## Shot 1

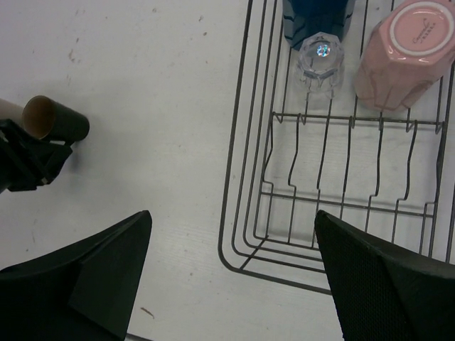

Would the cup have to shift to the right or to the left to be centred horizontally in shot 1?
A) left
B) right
B) right
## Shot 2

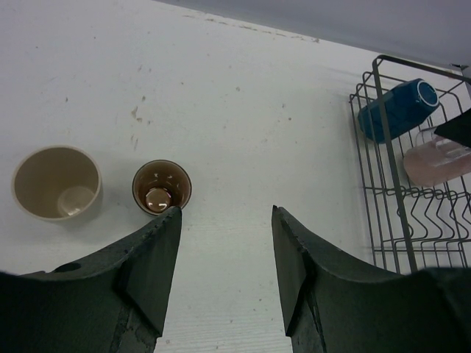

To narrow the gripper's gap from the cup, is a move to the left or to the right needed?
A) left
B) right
A) left
